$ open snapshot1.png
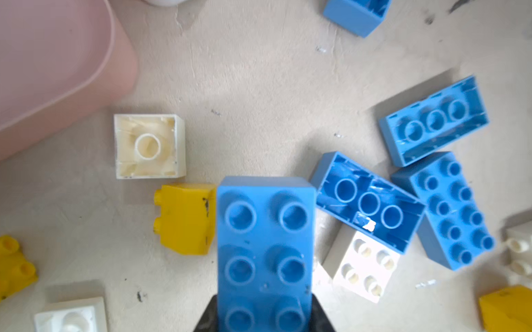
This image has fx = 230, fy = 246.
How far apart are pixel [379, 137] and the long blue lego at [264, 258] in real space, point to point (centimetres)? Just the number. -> 12.5
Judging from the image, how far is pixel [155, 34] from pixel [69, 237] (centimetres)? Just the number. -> 12.8
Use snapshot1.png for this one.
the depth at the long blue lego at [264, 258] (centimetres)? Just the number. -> 7.2
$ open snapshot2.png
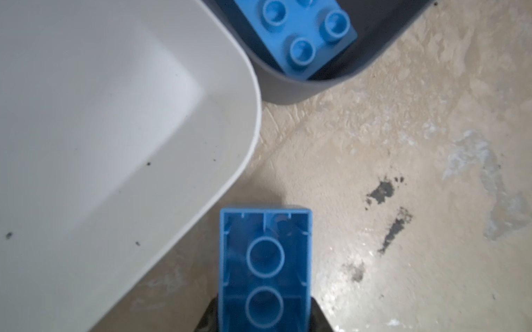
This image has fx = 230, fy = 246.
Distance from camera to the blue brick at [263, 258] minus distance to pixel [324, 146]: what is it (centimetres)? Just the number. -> -2.7
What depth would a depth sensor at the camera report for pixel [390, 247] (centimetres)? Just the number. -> 11.3
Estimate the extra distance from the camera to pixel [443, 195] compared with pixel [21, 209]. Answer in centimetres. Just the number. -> 3.0
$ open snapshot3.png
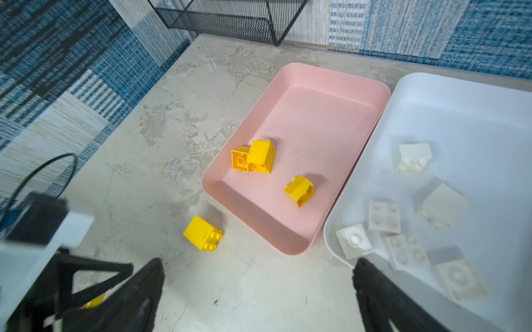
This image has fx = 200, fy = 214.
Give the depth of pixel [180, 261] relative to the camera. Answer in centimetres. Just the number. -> 29.6
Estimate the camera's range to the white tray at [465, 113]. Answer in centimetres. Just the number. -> 28.3
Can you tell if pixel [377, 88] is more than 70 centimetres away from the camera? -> No.
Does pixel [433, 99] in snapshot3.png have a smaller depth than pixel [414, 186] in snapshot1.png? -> No.
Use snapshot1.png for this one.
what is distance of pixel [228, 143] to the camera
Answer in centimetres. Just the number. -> 14.7
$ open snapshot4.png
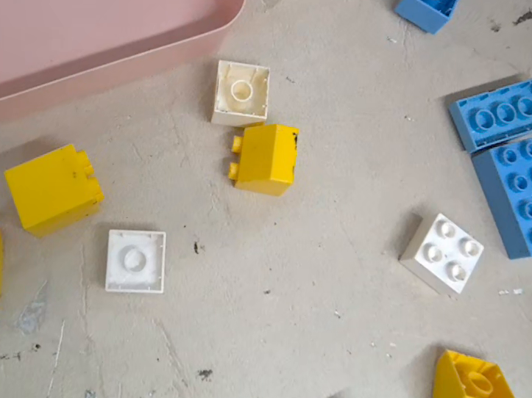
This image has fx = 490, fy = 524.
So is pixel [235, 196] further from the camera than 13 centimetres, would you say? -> Yes.
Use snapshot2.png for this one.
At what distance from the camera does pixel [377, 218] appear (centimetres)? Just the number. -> 11.3
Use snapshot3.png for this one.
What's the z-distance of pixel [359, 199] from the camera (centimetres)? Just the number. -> 26.9
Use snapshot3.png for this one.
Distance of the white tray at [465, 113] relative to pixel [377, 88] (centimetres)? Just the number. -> 12.0
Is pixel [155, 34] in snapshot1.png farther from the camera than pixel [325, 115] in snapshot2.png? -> Yes.
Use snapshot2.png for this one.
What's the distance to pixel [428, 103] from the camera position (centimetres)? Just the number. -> 12.2
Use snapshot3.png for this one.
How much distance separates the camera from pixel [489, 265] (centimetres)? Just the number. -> 21.3
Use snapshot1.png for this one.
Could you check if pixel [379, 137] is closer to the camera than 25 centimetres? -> Yes.
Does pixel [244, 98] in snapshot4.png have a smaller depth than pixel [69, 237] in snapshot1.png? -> No.
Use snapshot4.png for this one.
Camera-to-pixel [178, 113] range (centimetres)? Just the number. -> 30.3
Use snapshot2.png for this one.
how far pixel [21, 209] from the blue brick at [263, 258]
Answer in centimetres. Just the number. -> 9.5
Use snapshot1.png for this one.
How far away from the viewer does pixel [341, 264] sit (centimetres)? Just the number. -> 13.8
